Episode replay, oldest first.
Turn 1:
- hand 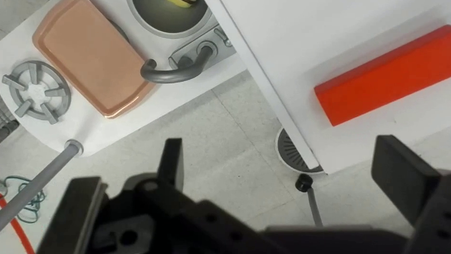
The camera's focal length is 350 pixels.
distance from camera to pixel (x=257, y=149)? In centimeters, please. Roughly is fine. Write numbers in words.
One hundred twenty-four centimetres.
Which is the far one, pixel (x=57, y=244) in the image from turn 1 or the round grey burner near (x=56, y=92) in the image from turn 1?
The round grey burner near (x=56, y=92) in the image from turn 1.
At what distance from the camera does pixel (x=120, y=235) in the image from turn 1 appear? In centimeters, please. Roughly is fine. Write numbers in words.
Eleven centimetres.
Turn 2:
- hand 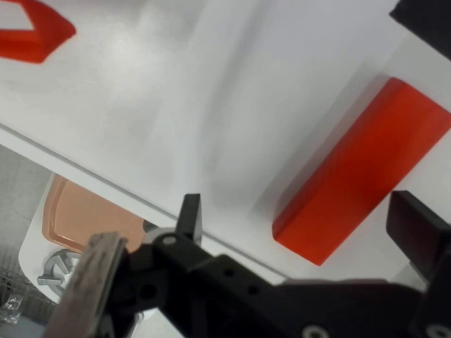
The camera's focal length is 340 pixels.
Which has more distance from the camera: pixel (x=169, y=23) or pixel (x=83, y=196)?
Pixel (x=83, y=196).
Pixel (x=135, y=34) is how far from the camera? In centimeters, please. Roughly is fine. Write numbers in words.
Fifteen centimetres.
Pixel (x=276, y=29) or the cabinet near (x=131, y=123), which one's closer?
Pixel (x=276, y=29).
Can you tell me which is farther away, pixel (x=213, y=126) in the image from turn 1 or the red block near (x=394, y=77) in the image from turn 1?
Pixel (x=213, y=126) in the image from turn 1.
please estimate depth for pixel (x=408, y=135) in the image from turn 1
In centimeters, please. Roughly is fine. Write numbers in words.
Twenty-six centimetres.
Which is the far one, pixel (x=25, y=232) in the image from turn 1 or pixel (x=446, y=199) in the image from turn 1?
Pixel (x=25, y=232) in the image from turn 1.
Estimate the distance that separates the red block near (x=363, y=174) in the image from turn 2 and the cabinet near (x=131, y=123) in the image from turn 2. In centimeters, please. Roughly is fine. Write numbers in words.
Eleven centimetres.
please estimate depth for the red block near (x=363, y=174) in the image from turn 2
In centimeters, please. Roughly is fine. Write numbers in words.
Fifteen centimetres.
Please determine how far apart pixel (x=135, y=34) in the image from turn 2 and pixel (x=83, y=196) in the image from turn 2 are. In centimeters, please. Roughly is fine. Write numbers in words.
Fifty-one centimetres.
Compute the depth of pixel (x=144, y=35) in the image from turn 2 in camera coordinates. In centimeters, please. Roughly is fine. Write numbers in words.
Fifteen centimetres.
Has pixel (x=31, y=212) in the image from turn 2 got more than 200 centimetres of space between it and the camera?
No.
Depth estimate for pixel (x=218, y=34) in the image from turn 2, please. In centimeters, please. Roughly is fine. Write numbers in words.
Fifteen centimetres.
